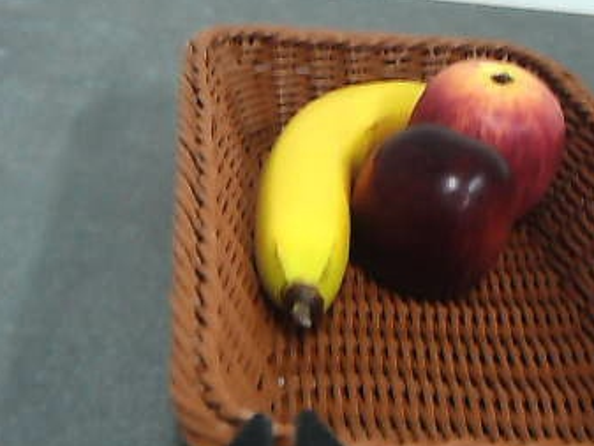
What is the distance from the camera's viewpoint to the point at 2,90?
0.461 metres

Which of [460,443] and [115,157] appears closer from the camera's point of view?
[460,443]

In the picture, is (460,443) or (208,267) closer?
(460,443)

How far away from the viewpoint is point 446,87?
34.9 cm

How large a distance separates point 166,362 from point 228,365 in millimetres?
77

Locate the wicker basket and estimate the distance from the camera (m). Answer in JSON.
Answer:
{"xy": [238, 351], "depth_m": 0.238}

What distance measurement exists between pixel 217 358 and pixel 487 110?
18.3 cm

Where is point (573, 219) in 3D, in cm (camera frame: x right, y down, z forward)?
(12.0, -0.1, 34.9)

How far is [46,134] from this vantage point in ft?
1.389

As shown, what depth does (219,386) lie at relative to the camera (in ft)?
0.626

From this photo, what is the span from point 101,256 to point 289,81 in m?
0.143

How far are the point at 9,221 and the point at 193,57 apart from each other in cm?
11.1

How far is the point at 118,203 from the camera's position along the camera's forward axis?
0.374m

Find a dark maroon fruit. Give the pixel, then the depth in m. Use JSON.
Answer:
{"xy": [430, 210], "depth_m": 0.293}

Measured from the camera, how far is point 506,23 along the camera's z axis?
2.226ft

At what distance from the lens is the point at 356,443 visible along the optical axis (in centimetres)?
18.4

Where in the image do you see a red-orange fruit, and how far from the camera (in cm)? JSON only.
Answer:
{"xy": [501, 111], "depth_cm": 33.3}

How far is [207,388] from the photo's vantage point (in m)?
0.190

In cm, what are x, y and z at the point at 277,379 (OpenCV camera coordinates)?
(-0.7, 5.4, 27.2)

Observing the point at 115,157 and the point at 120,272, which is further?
the point at 115,157

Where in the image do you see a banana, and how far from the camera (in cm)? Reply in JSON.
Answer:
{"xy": [307, 191], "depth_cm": 30.4}
